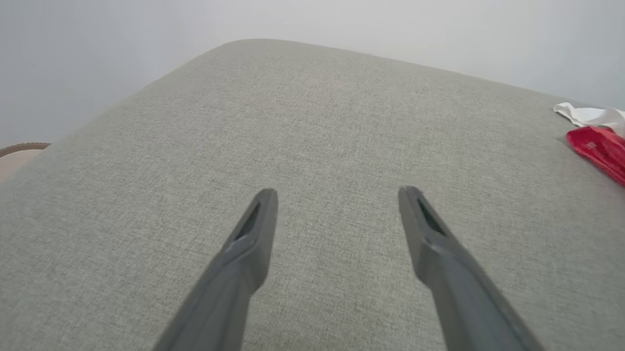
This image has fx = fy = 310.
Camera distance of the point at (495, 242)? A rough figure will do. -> approximately 21 centimetres
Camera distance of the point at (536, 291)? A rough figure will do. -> approximately 18 centimetres
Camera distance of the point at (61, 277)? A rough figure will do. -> approximately 20 centimetres
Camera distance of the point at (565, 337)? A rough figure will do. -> approximately 17 centimetres
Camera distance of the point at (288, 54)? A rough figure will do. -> approximately 45 centimetres
